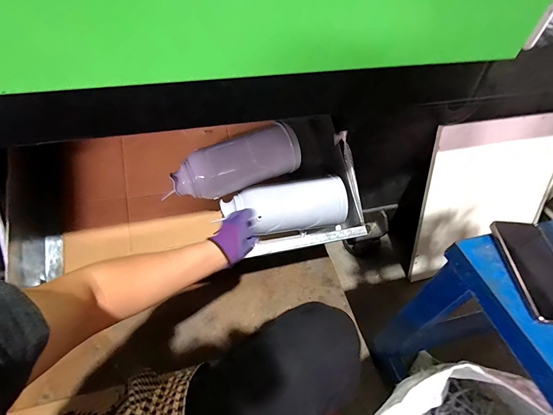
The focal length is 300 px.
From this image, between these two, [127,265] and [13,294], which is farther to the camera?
[127,265]

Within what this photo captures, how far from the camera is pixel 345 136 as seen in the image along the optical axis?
33.60 inches

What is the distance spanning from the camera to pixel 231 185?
32.95 inches

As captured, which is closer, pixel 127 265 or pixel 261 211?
pixel 127 265

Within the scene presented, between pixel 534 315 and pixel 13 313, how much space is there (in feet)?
1.892

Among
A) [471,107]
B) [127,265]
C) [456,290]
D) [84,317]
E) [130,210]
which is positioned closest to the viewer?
[84,317]

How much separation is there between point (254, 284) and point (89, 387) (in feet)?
1.690

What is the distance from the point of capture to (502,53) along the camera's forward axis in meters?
0.521

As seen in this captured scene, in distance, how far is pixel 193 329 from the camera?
0.889 m

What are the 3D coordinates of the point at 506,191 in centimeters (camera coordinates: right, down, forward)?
(85.2, -5.7, 109.5)

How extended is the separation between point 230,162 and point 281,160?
0.467ft

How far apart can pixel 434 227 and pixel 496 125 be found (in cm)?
37.5

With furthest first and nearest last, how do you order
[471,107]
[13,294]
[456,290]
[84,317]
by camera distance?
1. [471,107]
2. [456,290]
3. [84,317]
4. [13,294]

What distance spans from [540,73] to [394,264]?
799 millimetres

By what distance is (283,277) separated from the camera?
99.9 centimetres

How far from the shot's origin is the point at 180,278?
1.628ft

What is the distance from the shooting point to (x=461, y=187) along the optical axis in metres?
1.009

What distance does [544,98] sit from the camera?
3.150 feet

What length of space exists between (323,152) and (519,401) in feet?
2.949

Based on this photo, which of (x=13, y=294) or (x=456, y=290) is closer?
(x=13, y=294)

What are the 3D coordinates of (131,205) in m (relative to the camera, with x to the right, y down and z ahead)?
(-0.443, -0.005, 0.902)

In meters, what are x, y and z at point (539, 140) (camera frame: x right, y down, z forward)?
(0.899, -0.228, 1.013)

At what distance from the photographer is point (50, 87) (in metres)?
0.366
